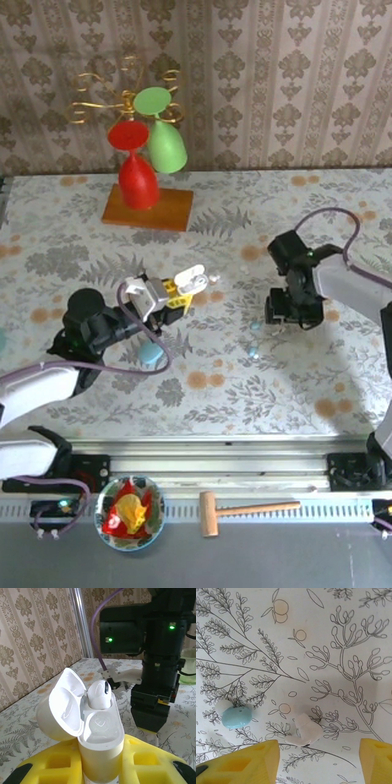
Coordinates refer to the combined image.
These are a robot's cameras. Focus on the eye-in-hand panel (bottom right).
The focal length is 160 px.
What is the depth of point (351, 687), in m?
0.111
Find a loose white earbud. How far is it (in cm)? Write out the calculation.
Pixel: (304, 735)
Endpoints: (298, 746), (311, 720)
Apparent span = √((311 − 298)² + (746 − 720)²) = 29 px
Actual span ≈ 2.2 cm
Distance from the camera = focal length × actual span ÷ apparent span = 160 × 2.2 ÷ 29 = 12.1 cm
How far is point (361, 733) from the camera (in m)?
0.123
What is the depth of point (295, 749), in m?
0.133
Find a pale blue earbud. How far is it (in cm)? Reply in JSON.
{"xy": [235, 715], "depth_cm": 11.2}
